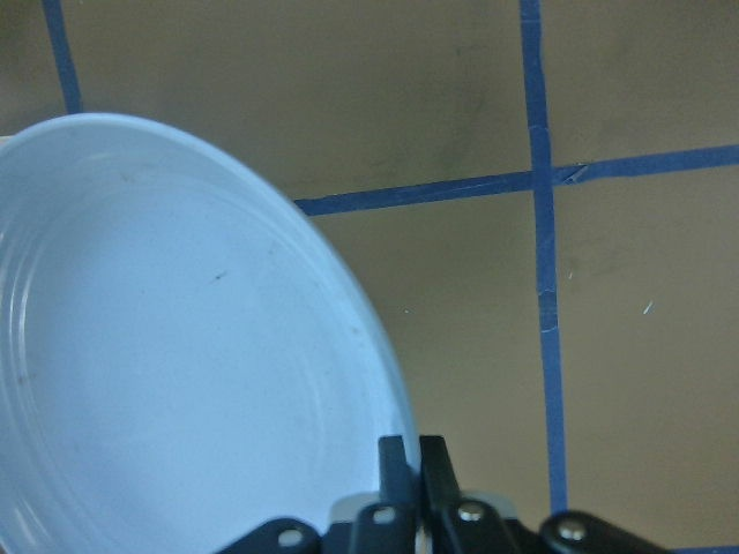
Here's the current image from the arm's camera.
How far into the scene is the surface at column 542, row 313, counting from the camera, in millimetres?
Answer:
296
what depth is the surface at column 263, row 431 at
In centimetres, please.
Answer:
19.9
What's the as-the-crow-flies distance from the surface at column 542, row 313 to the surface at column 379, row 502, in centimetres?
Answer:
20.3
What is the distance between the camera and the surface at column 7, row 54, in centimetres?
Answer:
28.8
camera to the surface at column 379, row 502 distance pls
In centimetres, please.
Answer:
11.8
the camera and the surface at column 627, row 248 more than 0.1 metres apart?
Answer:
Yes.
